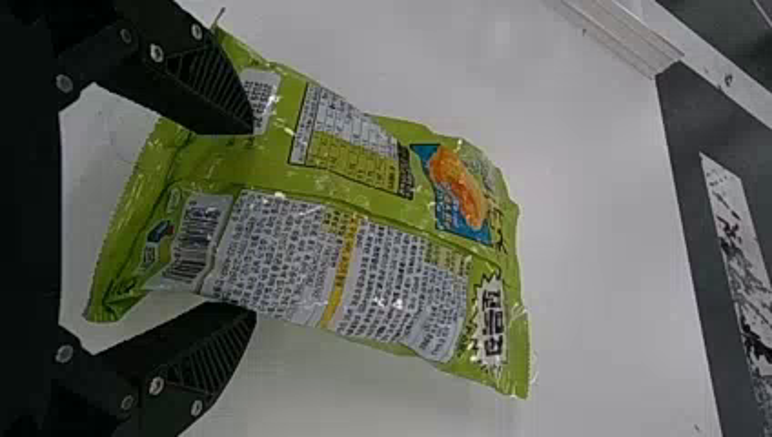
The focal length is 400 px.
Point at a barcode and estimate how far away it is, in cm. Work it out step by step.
Location: (197, 235)
Endpoints: (180, 280), (207, 209)
Size in pixels = sqrt((207 - 180)^2 + (280 - 209)^2) = 76 px
Actual size: about 3.2 cm
Depth = focal length * actual size / size in pixels = 400 * 3.2 / 76 = 16.8 cm
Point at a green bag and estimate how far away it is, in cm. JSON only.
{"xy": [330, 221], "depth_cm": 18.1}
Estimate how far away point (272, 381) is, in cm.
20.1
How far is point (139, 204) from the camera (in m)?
0.178
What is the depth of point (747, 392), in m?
1.652
